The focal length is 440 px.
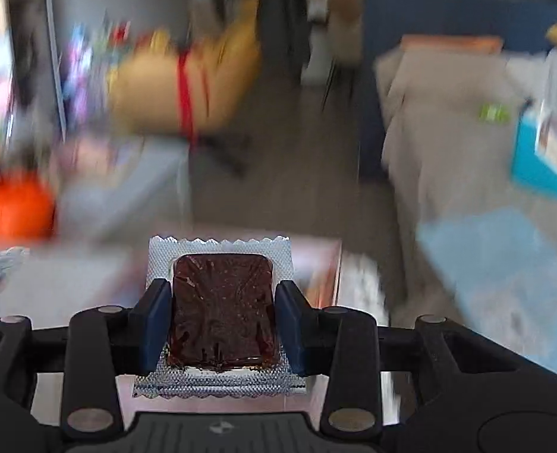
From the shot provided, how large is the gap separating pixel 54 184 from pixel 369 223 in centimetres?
118.1

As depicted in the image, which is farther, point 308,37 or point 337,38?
point 337,38

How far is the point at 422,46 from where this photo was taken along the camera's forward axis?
1.574 meters

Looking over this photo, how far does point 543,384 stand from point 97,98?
3.486 m

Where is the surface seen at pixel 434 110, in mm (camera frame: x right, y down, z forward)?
(552, -387, 1442)

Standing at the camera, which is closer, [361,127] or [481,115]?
[481,115]

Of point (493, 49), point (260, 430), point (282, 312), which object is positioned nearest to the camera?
point (260, 430)

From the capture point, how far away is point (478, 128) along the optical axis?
49.96 inches

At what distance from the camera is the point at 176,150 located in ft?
4.102

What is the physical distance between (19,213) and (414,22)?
1.623 m

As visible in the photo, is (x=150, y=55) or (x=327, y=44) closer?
(x=150, y=55)

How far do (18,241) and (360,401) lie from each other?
2.540ft

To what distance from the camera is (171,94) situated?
5.904ft

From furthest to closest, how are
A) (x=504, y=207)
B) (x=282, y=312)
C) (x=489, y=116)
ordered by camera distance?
(x=489, y=116)
(x=504, y=207)
(x=282, y=312)

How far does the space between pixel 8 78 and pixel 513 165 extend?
8.193ft

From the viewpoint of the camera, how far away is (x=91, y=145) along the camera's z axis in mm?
1076

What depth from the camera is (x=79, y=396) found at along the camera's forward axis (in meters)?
0.061

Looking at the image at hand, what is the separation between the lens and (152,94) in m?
1.780

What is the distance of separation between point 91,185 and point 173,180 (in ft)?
0.735

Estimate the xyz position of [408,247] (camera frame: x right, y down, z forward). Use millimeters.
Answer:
(384, 66, 1277)

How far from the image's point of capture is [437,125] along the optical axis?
131.7cm

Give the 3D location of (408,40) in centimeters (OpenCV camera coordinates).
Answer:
(55.3, -74.5, 166.1)

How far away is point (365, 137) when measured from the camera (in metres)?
1.958
